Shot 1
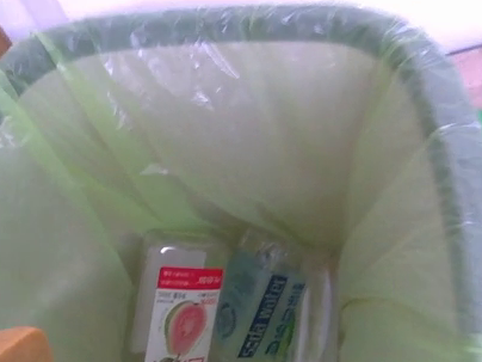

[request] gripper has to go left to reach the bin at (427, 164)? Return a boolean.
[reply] false
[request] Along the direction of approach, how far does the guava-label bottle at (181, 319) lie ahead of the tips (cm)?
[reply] ~20.7 centimeters
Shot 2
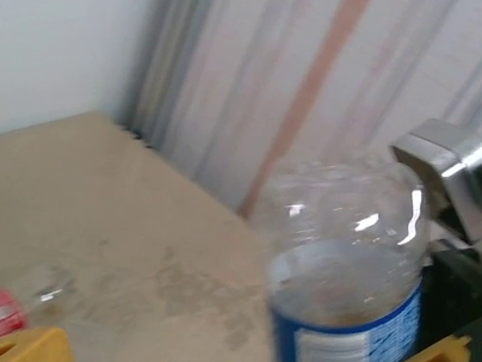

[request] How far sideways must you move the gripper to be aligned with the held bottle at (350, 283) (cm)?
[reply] right 2.5 centimeters
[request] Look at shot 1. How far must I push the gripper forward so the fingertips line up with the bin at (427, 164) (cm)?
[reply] ~12.3 centimeters
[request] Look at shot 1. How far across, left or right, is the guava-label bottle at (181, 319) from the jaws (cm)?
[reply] left 7.5 centimeters
